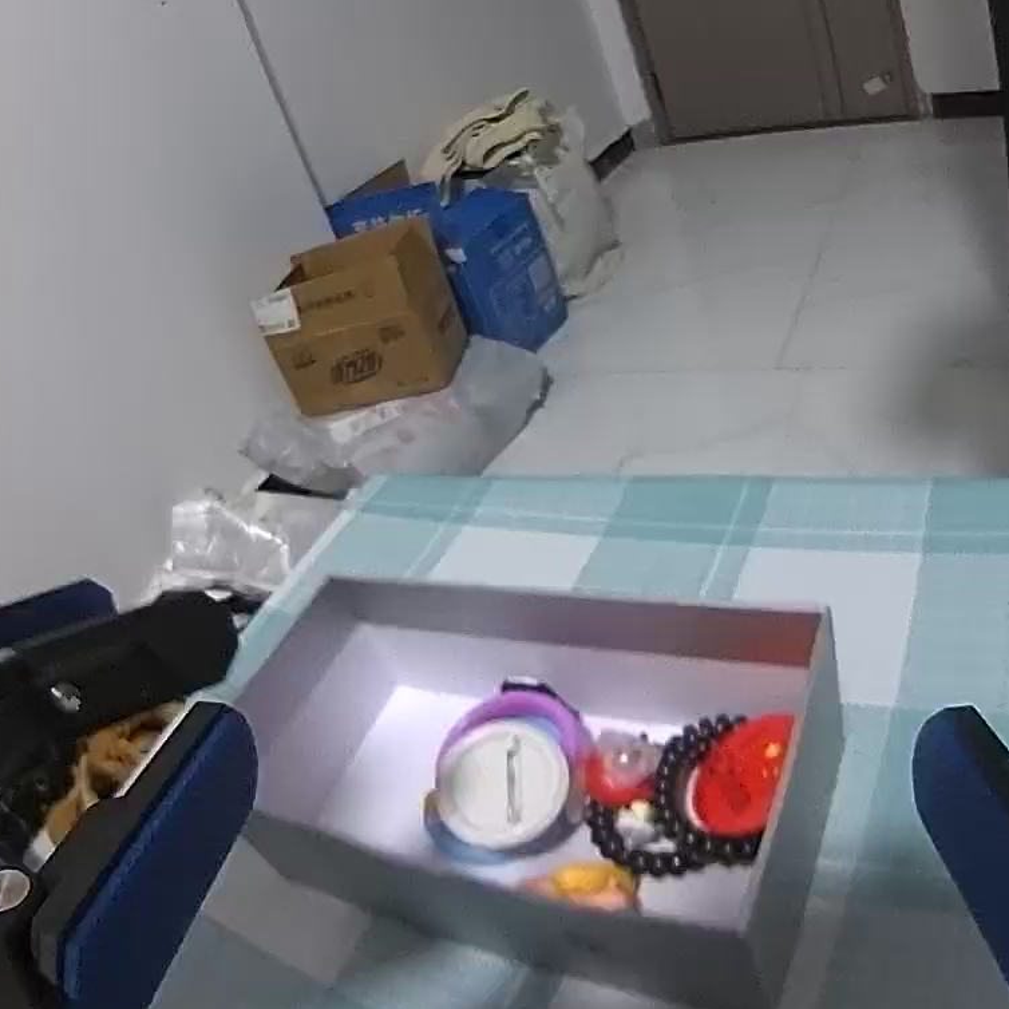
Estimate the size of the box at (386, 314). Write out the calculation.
True size ~ 29.5 cm
Opposite edges: (272, 355), (450, 292)
Size in the image = sqrt((450 - 272)**2 + (355 - 292)**2) = 189 px
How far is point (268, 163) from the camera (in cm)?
126.2
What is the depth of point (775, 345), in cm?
133.0
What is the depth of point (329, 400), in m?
1.25
